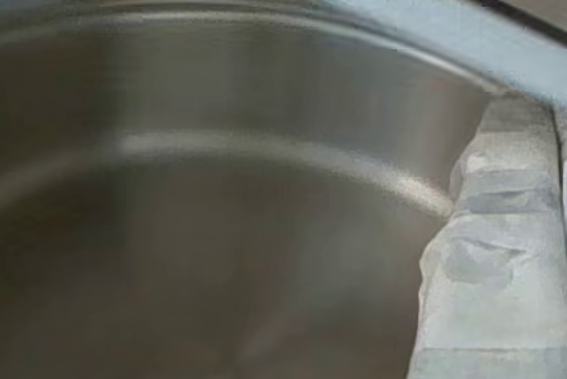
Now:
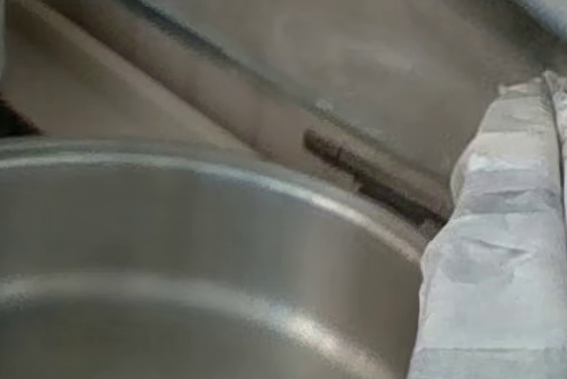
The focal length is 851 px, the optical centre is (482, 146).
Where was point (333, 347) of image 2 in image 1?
[436, 204]
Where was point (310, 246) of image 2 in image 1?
[415, 108]
